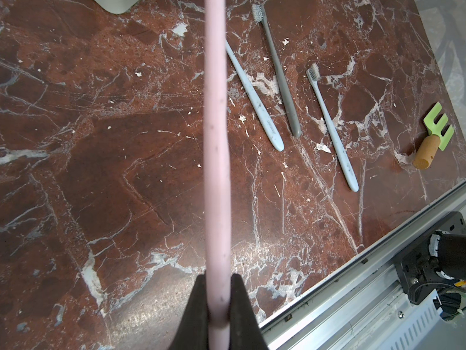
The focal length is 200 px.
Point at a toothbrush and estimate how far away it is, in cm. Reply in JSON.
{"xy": [313, 75], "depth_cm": 28.8}
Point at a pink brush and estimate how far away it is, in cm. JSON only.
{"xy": [216, 145], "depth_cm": 6.6}
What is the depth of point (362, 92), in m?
0.337
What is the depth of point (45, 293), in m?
0.165
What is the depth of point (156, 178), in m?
0.207
